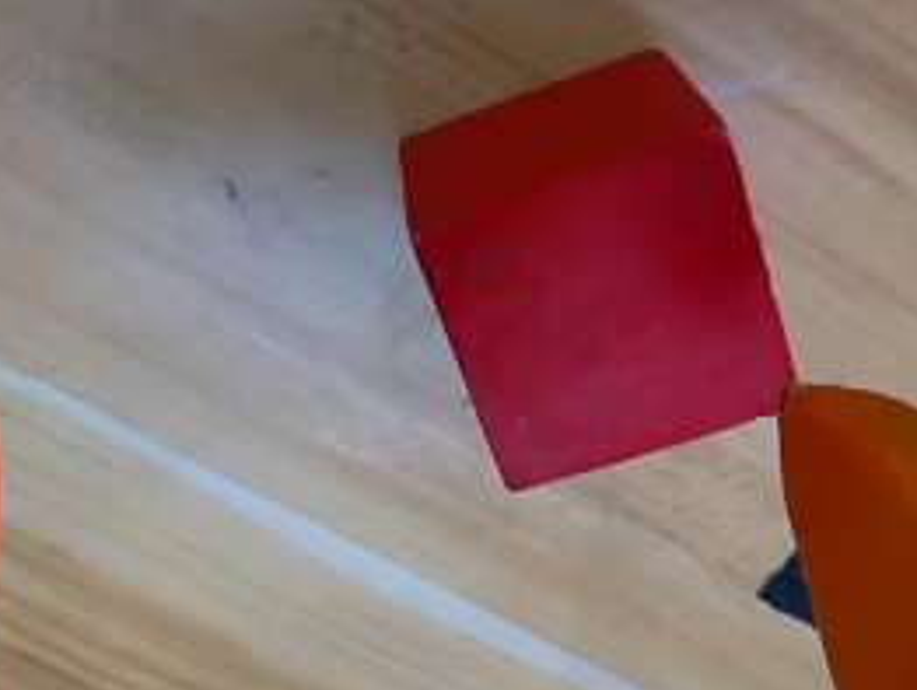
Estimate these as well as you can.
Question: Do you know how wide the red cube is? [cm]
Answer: 3.9

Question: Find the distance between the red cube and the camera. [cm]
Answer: 16.6

